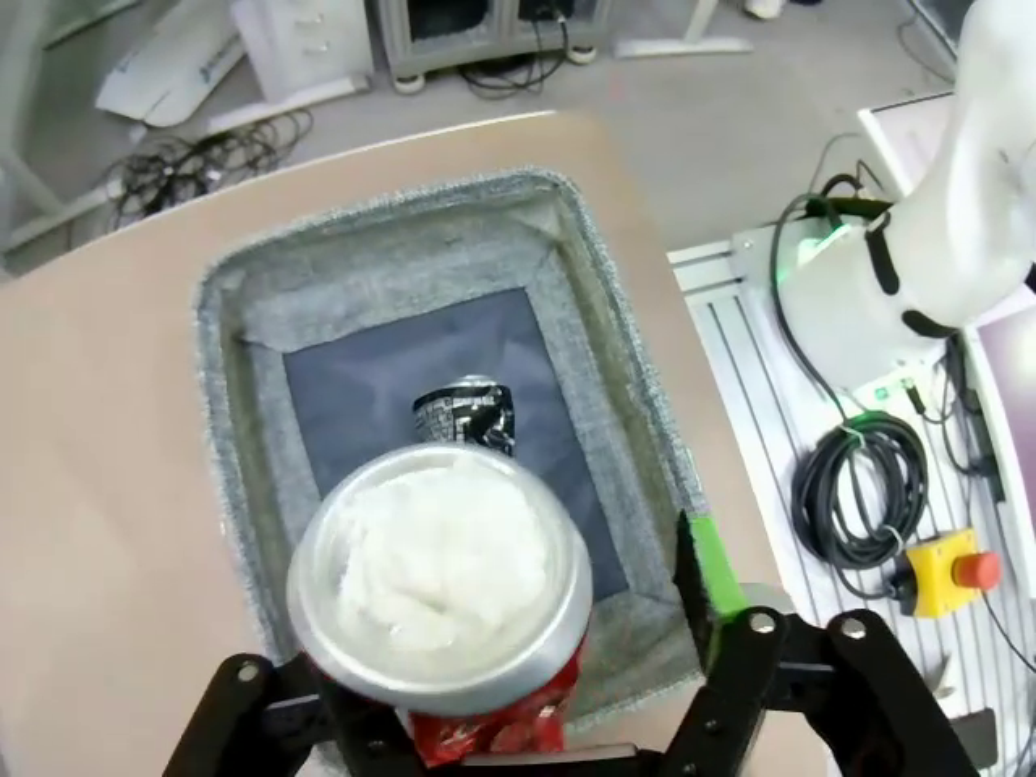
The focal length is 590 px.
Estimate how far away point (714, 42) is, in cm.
150.7
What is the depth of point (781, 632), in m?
0.10
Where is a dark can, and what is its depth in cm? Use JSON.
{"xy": [473, 408], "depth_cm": 30.4}
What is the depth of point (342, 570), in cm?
8.8
